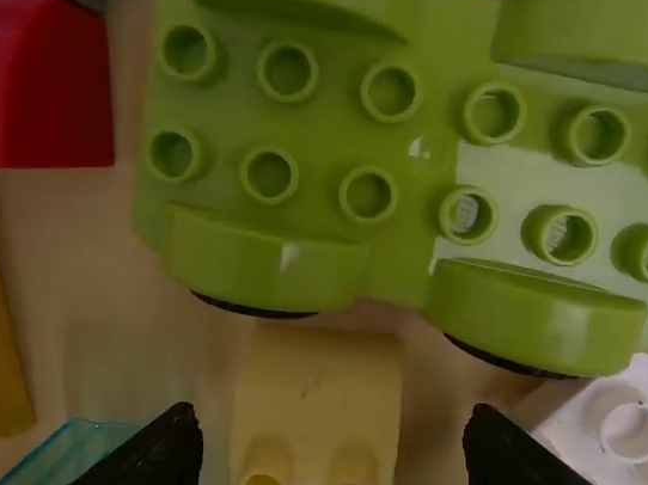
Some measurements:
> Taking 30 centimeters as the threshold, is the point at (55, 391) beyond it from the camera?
No
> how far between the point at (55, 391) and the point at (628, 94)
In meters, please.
0.136
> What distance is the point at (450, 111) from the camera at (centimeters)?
7.7
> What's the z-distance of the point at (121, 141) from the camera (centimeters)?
10.2
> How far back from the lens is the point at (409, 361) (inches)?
4.1
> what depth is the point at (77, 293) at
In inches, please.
4.3
